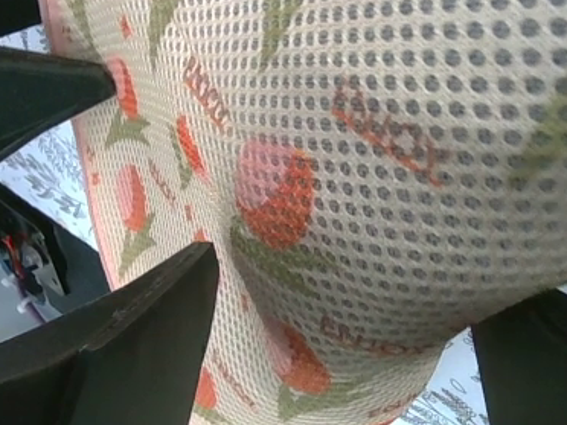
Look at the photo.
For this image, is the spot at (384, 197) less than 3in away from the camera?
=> No.
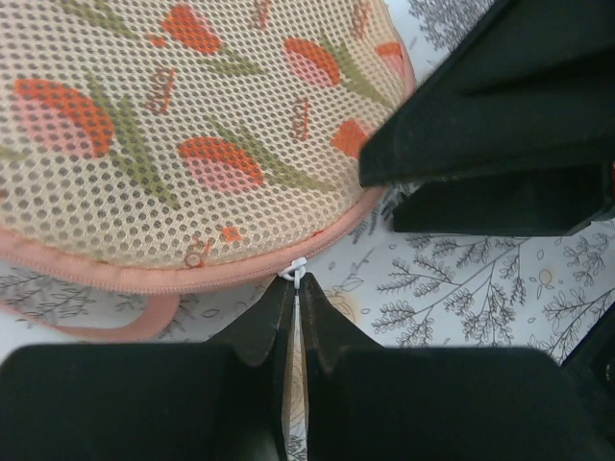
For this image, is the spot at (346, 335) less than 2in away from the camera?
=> No.
